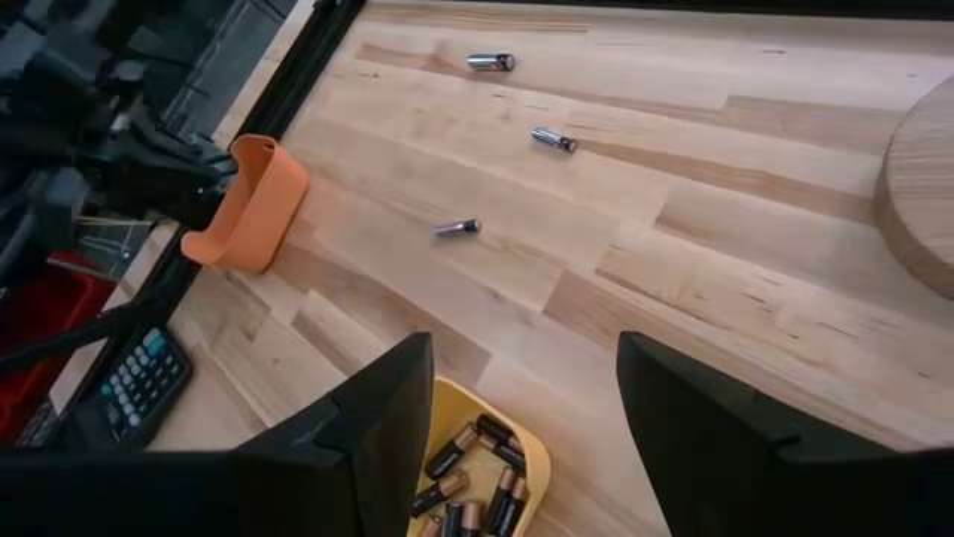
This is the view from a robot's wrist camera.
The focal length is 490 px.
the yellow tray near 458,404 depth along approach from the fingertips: 0.183 metres
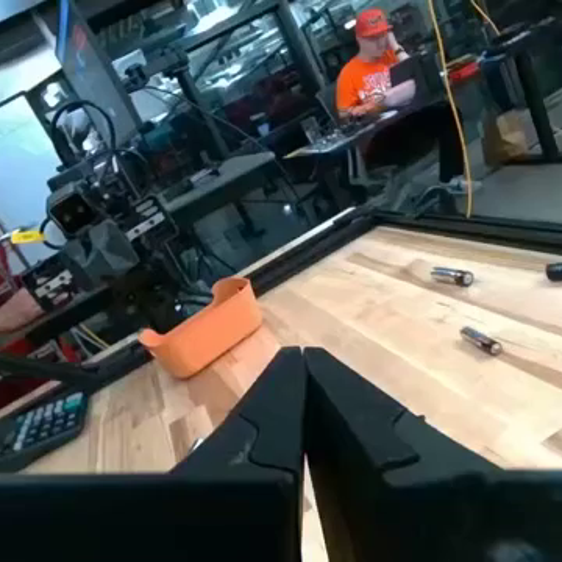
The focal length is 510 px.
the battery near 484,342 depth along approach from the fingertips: 0.265 metres
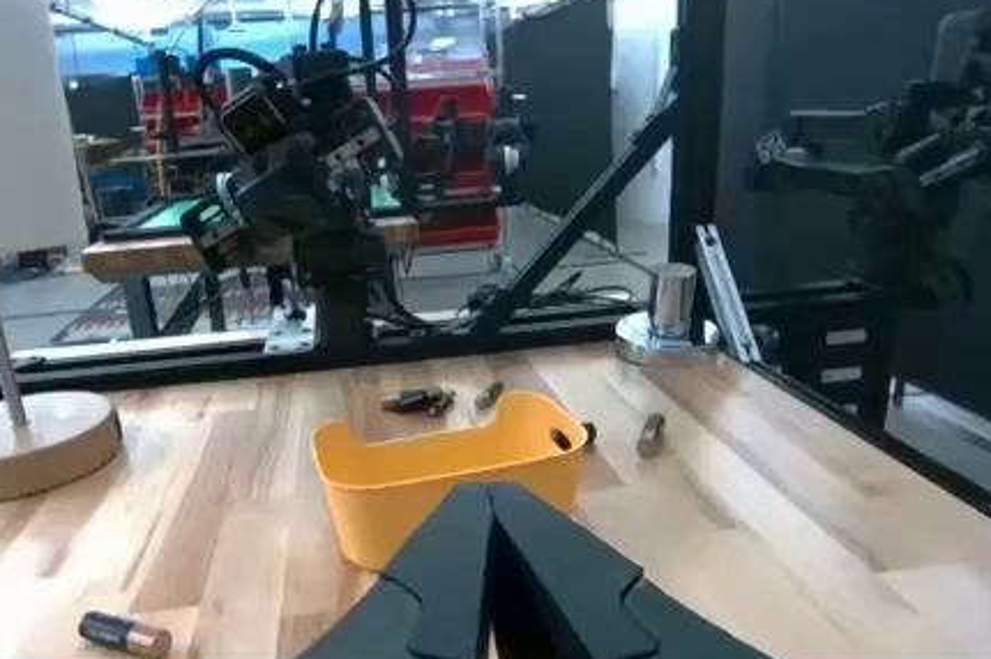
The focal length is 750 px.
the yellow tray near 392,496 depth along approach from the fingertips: 0.246 metres
